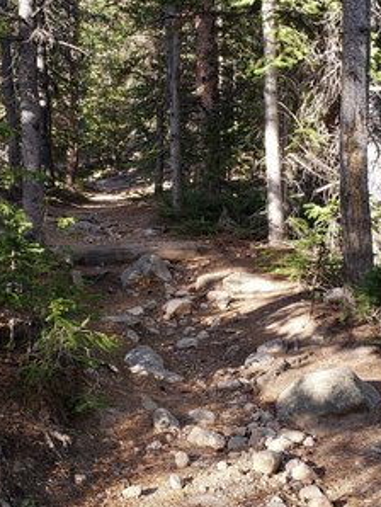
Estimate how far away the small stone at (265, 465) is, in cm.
528.1
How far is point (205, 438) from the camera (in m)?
5.918
